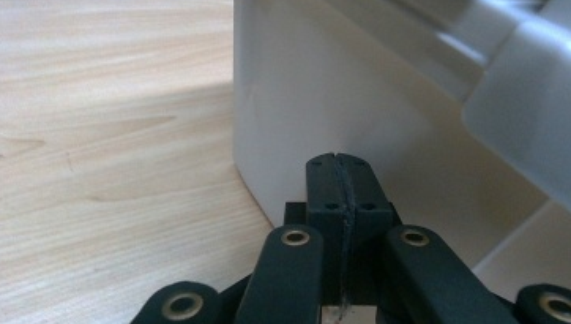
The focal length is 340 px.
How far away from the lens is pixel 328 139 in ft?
0.367

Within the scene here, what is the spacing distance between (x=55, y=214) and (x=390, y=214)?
0.532ft

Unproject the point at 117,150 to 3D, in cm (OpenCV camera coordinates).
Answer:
(-9.6, -0.6, 20.2)

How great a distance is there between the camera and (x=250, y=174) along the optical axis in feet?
0.616

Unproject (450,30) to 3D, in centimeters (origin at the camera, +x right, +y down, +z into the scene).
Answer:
(3.3, -2.6, 6.7)

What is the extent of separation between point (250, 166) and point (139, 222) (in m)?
0.061

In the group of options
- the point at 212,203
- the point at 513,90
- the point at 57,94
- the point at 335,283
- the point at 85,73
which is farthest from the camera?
the point at 85,73

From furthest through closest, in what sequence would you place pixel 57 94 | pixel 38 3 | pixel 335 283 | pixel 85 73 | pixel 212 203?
1. pixel 38 3
2. pixel 85 73
3. pixel 57 94
4. pixel 212 203
5. pixel 335 283

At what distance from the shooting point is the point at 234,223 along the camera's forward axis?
0.580 feet

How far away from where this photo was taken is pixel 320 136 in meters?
0.117

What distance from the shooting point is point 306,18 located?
0.333ft

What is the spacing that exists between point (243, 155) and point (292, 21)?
9.3cm

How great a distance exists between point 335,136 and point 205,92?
0.169 meters

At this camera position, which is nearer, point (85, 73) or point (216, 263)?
point (216, 263)

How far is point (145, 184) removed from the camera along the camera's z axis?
187 millimetres

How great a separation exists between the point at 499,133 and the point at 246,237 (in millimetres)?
132

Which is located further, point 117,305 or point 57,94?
point 57,94

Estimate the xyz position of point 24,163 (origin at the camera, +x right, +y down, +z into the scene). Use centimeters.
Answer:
(-13.7, 0.1, 18.6)

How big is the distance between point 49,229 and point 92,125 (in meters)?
0.076

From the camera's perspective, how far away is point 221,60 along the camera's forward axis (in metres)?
0.290

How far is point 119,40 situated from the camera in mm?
289

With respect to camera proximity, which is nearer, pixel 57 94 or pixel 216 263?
pixel 216 263

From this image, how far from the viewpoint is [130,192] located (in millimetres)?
182
